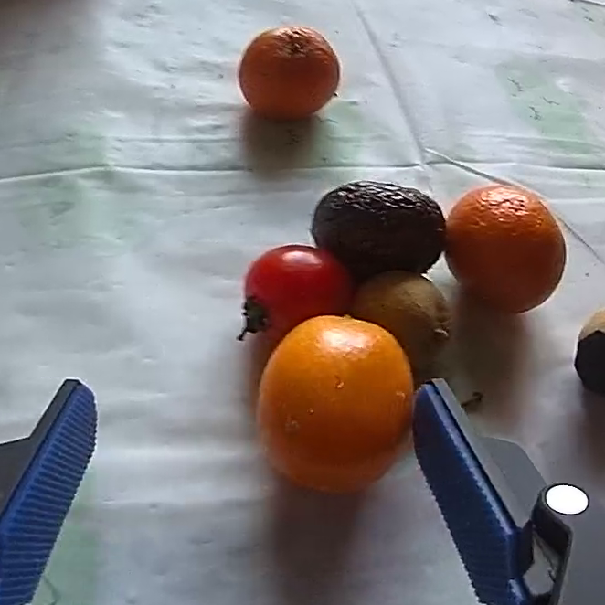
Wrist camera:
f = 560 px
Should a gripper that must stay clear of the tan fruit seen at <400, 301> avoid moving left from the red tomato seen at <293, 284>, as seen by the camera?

No.

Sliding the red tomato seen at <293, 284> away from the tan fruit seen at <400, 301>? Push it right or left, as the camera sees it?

Left.

